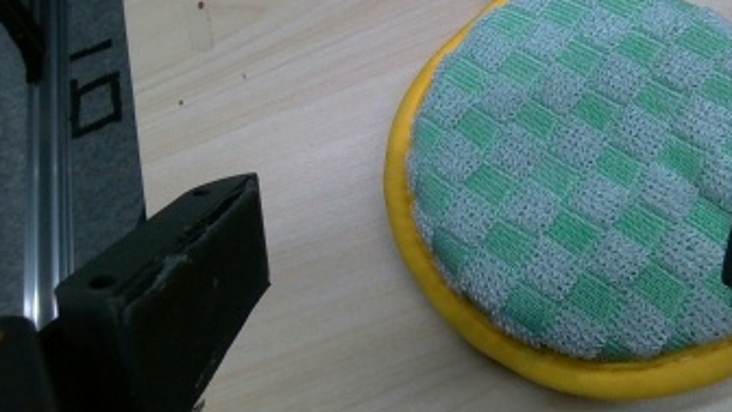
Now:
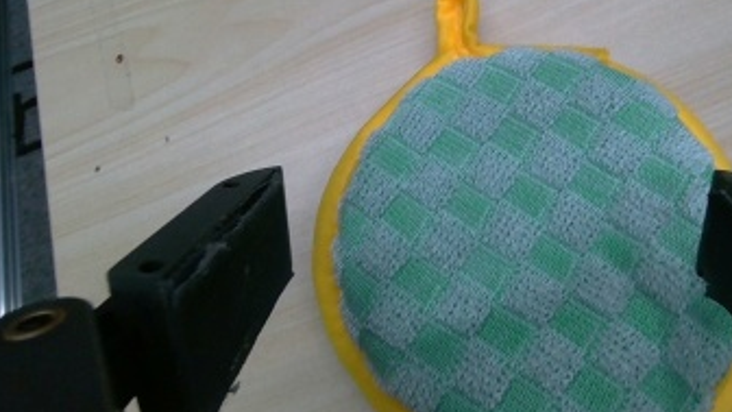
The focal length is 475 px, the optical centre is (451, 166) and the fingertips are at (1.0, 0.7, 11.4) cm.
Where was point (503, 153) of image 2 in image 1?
[570, 72]
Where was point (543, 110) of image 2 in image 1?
[608, 33]
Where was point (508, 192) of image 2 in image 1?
[575, 108]
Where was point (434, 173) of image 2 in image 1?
[504, 90]
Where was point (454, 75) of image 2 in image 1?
[522, 4]
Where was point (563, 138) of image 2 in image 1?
[628, 59]
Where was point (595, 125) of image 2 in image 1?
[659, 46]
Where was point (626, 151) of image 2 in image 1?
[690, 68]
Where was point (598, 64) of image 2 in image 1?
out of view
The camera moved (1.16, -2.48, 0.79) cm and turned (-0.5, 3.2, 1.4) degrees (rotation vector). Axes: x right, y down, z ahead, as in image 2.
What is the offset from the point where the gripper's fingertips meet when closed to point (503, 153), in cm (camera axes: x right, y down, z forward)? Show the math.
Same point in image 1: (570, 72)
Lens distortion: small
With the camera's turn undone = (570, 72) rotated by (0.5, -3.2, -1.4) degrees = (540, 66)
Disparity in y = 66 - 153 = -87 px
Pixels from centre = 66 - 166 = -100 px
Depth = (focal length * move down - pixels from centre * move ahead) / disparity = (475 * (-2.48) - (-100) * 0.79) / (-87) = (-1178 - (-79)) / (-87) = -1099 / (-87) = 12.6 cm
Right of the camera = (x - centre x) * depth / focal length = (503 - 451) * 12.6 / 475 = 1.4 cm
Down from the camera = (y - centre y) * depth / focal length = (153 - 166) * 12.6 / 475 = -0.3 cm
From the fingertips = (right, down, depth) - fingertips = (1.4, -0.3, 12.6) - (1.0, 0.7, 11.4) = (0.4, -1.0, 1.2) cm
Between the fingers? no
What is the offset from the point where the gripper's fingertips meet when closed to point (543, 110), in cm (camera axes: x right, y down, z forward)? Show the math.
Same point in image 1: (608, 33)
Lens distortion: small
With the camera's turn undone = (608, 33) rotated by (0.5, -3.2, -1.4) degrees = (576, 27)
Disparity in y = 27 - 110 = -83 px
Pixels from centre = 27 - 166 = -139 px
Depth = (focal length * move down - pixels from centre * move ahead) / disparity = (475 * (-2.48) - (-139) * 0.79) / (-83) = (-1178 - (-109.81)) / (-83) = -1068.19 / (-83) = 12.9 cm
Right of the camera = (x - centre x) * depth / focal length = (543 - 451) * 12.9 / 475 = 2.5 cm
Down from the camera = (y - centre y) * depth / focal length = (110 - 166) * 12.9 / 475 = -1.5 cm
From the fingertips = (right, down, depth) - fingertips = (2.5, -1.5, 12.9) - (1.0, 0.7, 11.4) = (1.5, -2.2, 1.5) cm
Between the fingers? no
